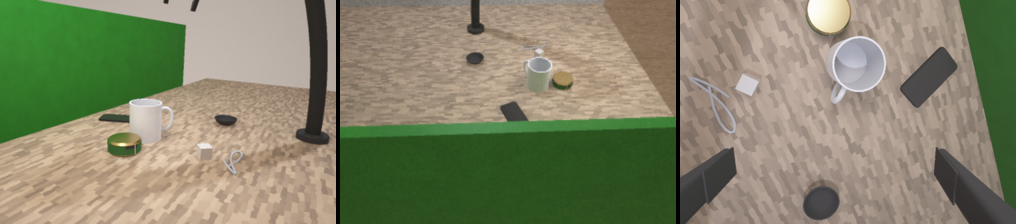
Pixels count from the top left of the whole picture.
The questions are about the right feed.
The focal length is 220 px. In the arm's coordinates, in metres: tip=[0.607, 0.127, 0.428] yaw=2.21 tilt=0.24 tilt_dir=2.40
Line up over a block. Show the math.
Block: at (748, 84)
Where the gripper would land: (809, 80)
Error right in the picture ≈ -0.109 m
Error up in the picture ≈ 0.000 m
Picture right, in the arm's axes = (cos(yaw), sin(yaw)) = (cos(2.21), sin(2.21)) = (-0.597, 0.803)
Picture up, in the arm's axes = (-sin(yaw), cos(yaw)) = (-0.803, -0.597)
Move = error right × picture right + error up × picture up = -0.109 × (-0.597, 0.803) + 0.000 × (-0.803, -0.597) = (0.065, -0.088) m
Target = tip + move = (0.607, 0.127) + (0.065, -0.088) = (0.672, 0.039) m
Distance to move = √(0.065² + (-0.088)²) = 0.109 m
Already lined up (within 0.02 m)? 0.109 ≥ 0.02, so no
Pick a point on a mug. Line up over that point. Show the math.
Mug: at (854, 65)
Where the gripper would land: (809, 80)
Error right in the picture ≈ 0.095 m
Error up in the picture ≈ 0.028 m
Picture right, in the arm's axes = (cos(yaw), sin(yaw)) = (cos(2.21), sin(2.21)) = (-0.597, 0.803)
Picture up, in the arm's axes = (-sin(yaw), cos(yaw)) = (-0.803, -0.597)
Move = error right × picture right + error up × picture up = 0.095 × (-0.597, 0.803) + 0.028 × (-0.803, -0.597) = (-0.079, 0.060) m
Target = tip + move = (0.607, 0.127) + (-0.079, 0.060) = (0.528, 0.187) m
Distance to move = √((-0.079)² + 0.060²) = 0.099 m
Already lined up (within 0.02 m)? 0.099 ≥ 0.02, so no
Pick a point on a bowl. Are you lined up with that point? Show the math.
Bowl: at (821, 203)
Where the gripper would land: (809, 80)
Error right in the picture ≈ 0.016 m
Error up in the picture ≈ -0.279 m
Picture right, in the arm's axes = (cos(yaw), sin(yaw)) = (cos(2.21), sin(2.21)) = (-0.597, 0.803)
Picture up, in the arm's axes = (-sin(yaw), cos(yaw)) = (-0.803, -0.597)
Move = error right × picture right + error up × picture up = 0.016 × (-0.597, 0.803) + (-0.279) × (-0.803, -0.597) = (0.214, 0.179) m
Target = tip + move = (0.607, 0.127) + (0.214, 0.179) = (0.821, 0.306) m
Distance to move = √(0.214² + 0.179²) = 0.279 m
Lined up (within 0.02 m)? 0.279 ≥ 0.02, so no
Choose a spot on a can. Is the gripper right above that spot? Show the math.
Can: at (828, 12)
Where the gripper would land: (809, 80)
Error right in the picture ≈ 0.037 m
Error up in the picture ≈ 0.128 m
Picture right, in the arm's axes = (cos(yaw), sin(yaw)) = (cos(2.21), sin(2.21)) = (-0.597, 0.803)
Picture up, in the arm's axes = (-sin(yaw), cos(yaw)) = (-0.803, -0.597)
Move = error right × picture right + error up × picture up = 0.037 × (-0.597, 0.803) + 0.128 × (-0.803, -0.597) = (-0.125, -0.047) m
Target = tip + move = (0.607, 0.127) + (-0.125, -0.047) = (0.482, 0.080) m
Distance to move = √((-0.125)² + (-0.047)²) = 0.134 m
Lined up (within 0.02 m)? 0.134 ≥ 0.02, so no
